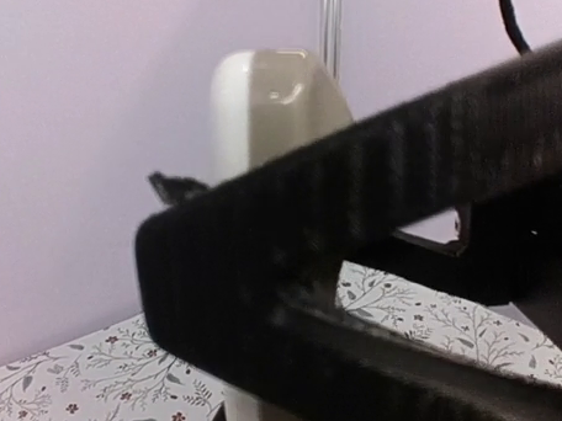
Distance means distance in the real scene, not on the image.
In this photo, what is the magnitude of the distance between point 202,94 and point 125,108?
0.450ft

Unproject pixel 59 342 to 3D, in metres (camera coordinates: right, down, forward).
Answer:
(-0.348, 0.209, 0.579)

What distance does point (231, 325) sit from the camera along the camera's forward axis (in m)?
0.048

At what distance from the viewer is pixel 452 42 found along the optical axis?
0.638 m

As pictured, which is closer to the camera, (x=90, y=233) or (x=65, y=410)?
(x=65, y=410)

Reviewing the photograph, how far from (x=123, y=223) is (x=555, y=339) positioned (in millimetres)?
615

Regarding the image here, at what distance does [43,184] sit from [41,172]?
0.016m

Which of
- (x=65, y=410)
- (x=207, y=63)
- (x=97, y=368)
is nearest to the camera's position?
(x=65, y=410)

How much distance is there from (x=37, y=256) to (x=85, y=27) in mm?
324

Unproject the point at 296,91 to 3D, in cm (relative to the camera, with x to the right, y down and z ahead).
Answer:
(0.2, -1.5, 5.2)

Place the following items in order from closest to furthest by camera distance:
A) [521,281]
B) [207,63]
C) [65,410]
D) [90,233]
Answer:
[521,281], [65,410], [90,233], [207,63]

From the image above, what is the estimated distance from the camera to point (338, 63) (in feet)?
2.711

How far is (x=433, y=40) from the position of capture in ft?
2.178

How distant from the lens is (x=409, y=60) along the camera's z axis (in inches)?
27.98

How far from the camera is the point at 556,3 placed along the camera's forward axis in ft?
1.561

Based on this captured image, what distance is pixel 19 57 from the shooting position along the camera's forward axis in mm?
440

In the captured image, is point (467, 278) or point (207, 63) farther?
point (207, 63)

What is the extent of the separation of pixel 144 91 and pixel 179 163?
131mm

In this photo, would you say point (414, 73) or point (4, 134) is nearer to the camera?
point (4, 134)

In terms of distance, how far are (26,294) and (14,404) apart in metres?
0.160

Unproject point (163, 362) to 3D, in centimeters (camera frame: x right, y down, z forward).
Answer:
(-16.5, 21.3, 54.8)

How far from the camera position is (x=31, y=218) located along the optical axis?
1.676 feet

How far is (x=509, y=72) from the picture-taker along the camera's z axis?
3.3cm
